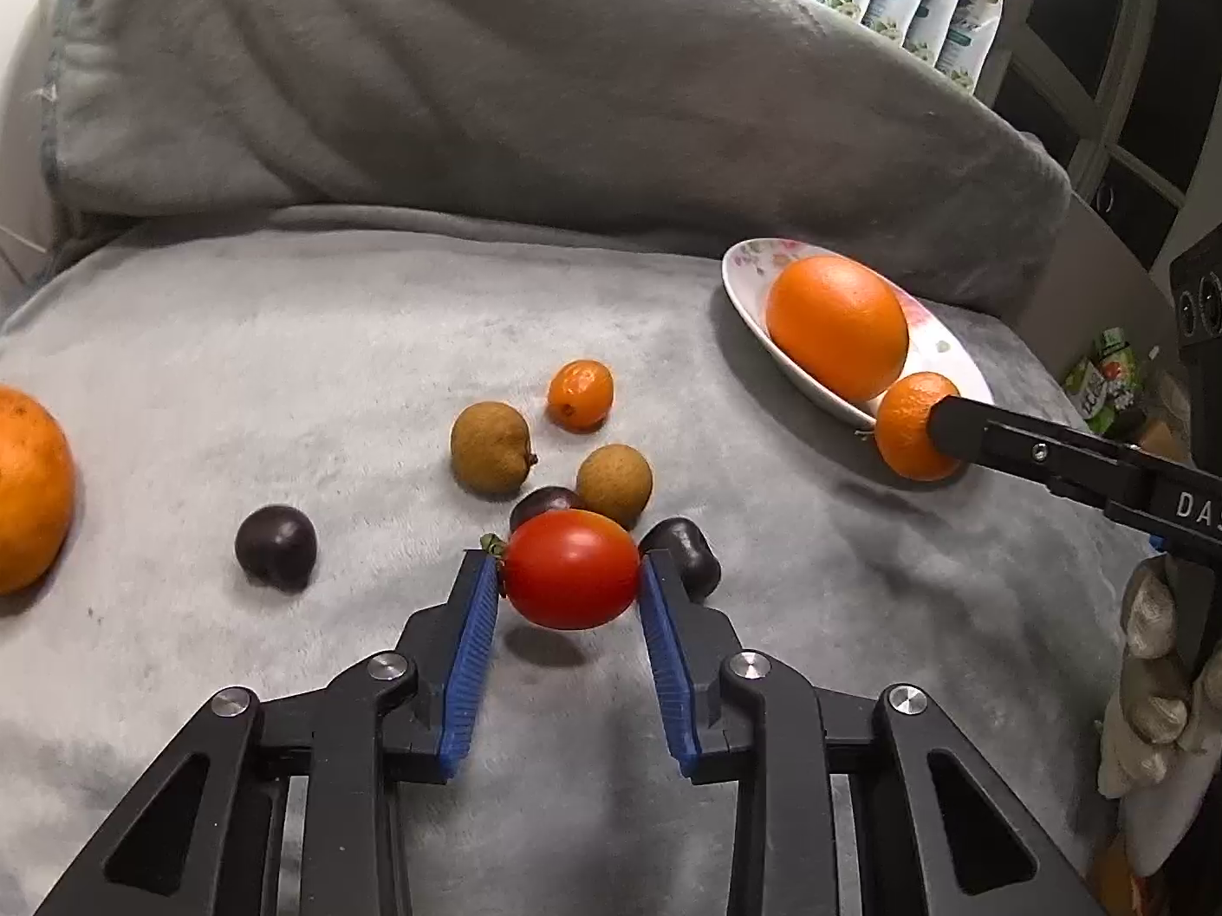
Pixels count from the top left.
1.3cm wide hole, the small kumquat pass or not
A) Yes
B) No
B
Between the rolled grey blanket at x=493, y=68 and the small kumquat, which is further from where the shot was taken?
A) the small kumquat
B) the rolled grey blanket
B
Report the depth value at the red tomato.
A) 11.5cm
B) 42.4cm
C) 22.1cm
A
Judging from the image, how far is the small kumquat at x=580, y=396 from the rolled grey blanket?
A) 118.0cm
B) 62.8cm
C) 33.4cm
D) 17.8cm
D
